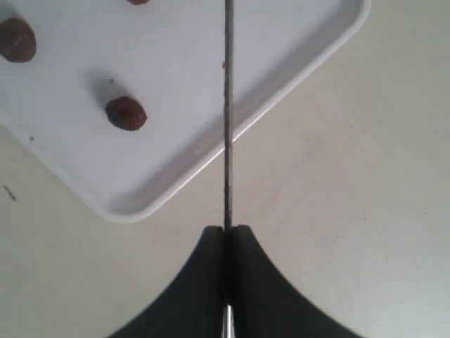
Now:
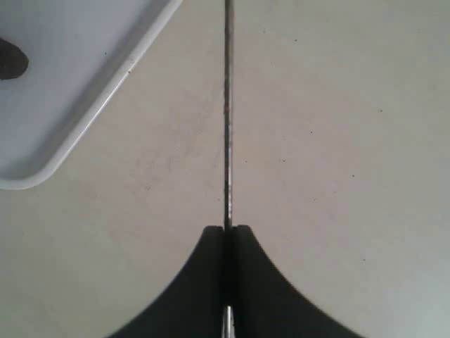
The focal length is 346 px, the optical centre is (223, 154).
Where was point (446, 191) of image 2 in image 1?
out of view
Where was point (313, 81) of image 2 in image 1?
[383, 178]
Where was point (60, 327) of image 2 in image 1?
hidden
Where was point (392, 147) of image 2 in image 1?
[429, 243]
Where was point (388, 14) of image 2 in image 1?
out of view
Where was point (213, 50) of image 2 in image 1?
[306, 135]
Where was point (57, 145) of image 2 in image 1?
[159, 191]
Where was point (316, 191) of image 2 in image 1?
[358, 265]
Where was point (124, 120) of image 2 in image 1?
[217, 179]
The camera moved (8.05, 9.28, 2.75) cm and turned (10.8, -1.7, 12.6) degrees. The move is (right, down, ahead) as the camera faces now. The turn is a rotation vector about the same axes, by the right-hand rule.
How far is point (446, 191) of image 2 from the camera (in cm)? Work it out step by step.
In image 1: out of view, so can't triangulate
Depth by eye ≈ 24.9 cm
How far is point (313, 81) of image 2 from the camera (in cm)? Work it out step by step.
In image 1: (383, 178)
Lens distortion: small
Without the rotation = (383, 178) rotated by (-10.8, 1.7, -12.6) degrees = (408, 207)
Shift in y = 207 − 81 = 126 px
Pixels from centre = 207 − 154 = 53 px
Depth = (focal length × move down − pixels from centre × move ahead) ÷ shift = (346 × 9.28 − 53 × 2.75) ÷ 126 = (3210.88 − 145.75) ÷ 126 = 3065.13 ÷ 126 = 24.3 cm
